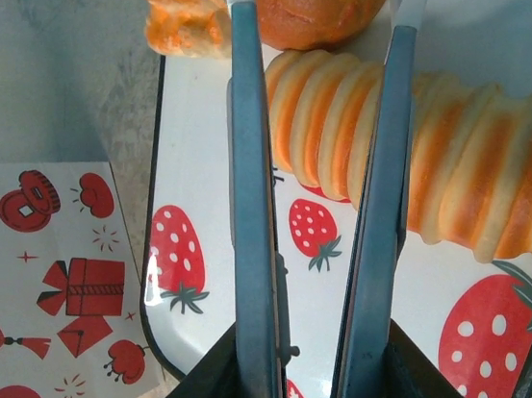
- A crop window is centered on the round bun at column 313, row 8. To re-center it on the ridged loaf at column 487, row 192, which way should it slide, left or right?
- right
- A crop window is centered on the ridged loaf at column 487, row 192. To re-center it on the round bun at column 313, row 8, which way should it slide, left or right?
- left
